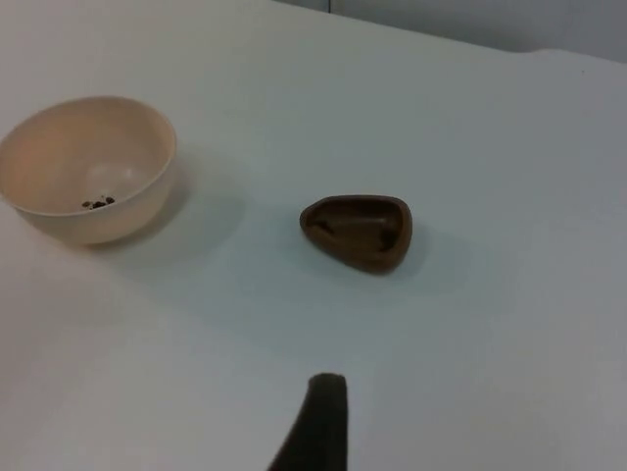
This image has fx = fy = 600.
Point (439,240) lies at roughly 51.3 centimetres from the camera.
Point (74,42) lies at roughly 72.4 centimetres from the camera.
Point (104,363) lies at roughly 43.8 centimetres from the camera.
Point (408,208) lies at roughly 50.3 centimetres from the camera.
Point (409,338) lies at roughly 44.9 centimetres from the camera.
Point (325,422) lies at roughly 9.5 centimetres from the camera.
